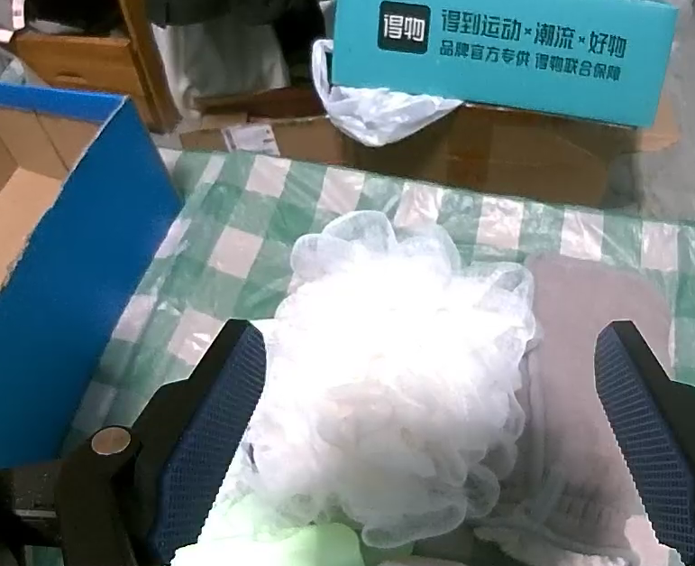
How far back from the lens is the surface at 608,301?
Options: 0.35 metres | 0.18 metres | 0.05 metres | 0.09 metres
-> 0.35 metres
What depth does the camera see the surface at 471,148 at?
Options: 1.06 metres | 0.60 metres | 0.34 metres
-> 0.60 metres
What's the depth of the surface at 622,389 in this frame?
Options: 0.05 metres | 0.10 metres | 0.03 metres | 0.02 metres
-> 0.10 metres
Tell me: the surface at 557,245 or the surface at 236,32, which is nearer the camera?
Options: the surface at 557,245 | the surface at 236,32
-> the surface at 557,245
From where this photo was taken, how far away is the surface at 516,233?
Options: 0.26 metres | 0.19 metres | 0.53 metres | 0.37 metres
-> 0.37 metres
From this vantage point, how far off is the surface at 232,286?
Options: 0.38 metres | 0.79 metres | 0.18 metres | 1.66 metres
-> 0.38 metres
